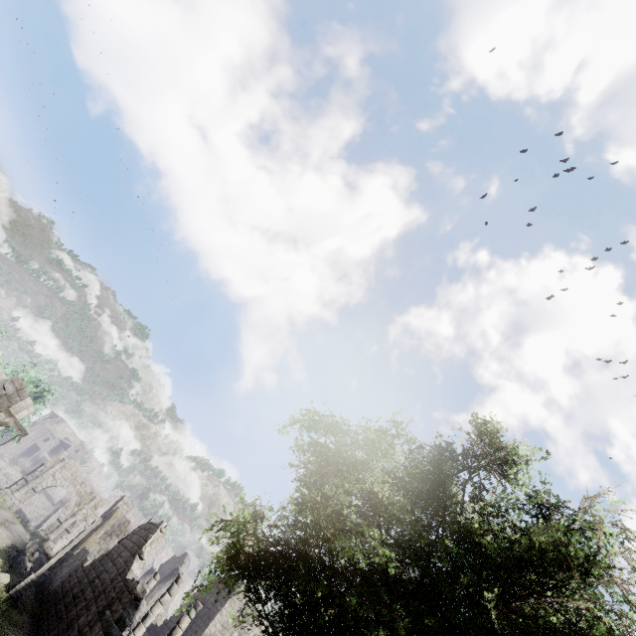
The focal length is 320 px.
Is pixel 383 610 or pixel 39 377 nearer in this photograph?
pixel 383 610

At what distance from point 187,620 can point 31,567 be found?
1666cm

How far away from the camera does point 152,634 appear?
27.0m

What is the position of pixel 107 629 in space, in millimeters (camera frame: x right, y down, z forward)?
(-8473, 12560, 12820)

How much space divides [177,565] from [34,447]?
52551 millimetres

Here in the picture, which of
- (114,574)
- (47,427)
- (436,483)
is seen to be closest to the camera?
(436,483)

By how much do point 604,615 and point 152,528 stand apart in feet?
73.6

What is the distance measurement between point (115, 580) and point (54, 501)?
64.5 m

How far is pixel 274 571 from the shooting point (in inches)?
263

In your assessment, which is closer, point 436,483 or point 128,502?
point 436,483

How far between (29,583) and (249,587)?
19.2m

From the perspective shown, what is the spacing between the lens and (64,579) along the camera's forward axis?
21344 mm

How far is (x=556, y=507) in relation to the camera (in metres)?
7.20

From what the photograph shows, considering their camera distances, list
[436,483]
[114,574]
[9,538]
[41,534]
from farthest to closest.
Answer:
1. [41,534]
2. [9,538]
3. [114,574]
4. [436,483]

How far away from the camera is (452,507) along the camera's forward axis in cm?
930

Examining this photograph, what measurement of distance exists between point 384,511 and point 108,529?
32102 mm

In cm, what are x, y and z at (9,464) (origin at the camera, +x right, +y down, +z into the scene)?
(-5655, 2686, 5828)

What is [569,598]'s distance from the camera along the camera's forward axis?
19.3 feet

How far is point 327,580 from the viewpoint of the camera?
21.6ft

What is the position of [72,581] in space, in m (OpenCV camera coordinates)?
(-15.49, 16.62, 20.03)

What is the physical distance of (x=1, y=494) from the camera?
1145 inches

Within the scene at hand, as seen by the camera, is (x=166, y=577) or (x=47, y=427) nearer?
(x=166, y=577)

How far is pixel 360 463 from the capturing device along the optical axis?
25.0 ft
